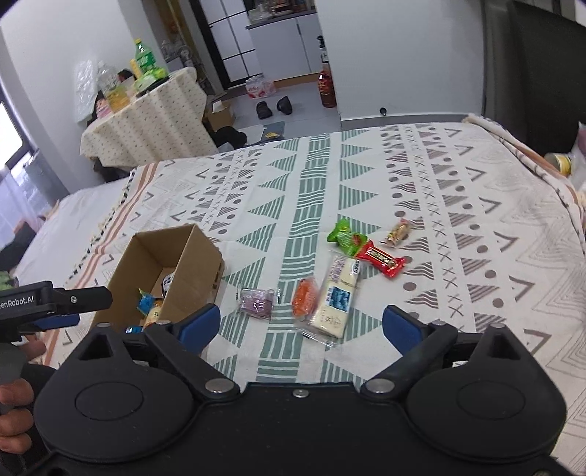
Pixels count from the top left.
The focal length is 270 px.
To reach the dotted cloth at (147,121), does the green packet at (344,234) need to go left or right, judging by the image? left
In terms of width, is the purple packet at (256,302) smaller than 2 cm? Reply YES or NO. NO
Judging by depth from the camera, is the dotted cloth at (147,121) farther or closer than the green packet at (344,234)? farther
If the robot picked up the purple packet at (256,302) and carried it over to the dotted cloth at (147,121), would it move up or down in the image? up
